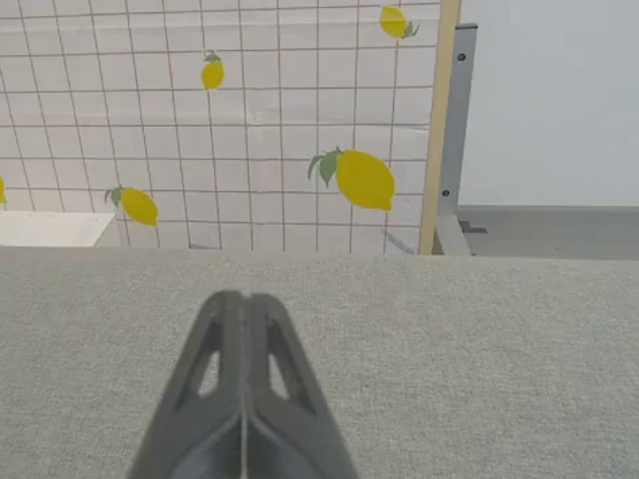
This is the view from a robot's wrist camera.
Q: From where this photo was taken, how far away is the spot at x=462, y=214? Tell me briefly.
A: Looks like 1063 mm.
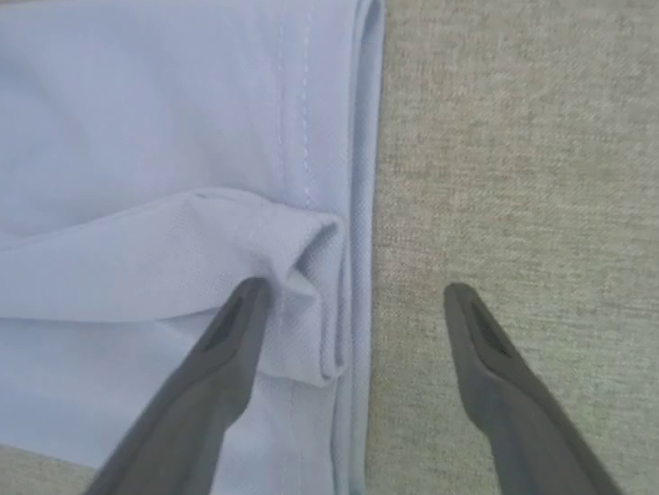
Q: From where this photo was taken, how far away is the hem seen at x=362, y=154? Tell me briefly.
A: Looks like 109 mm.
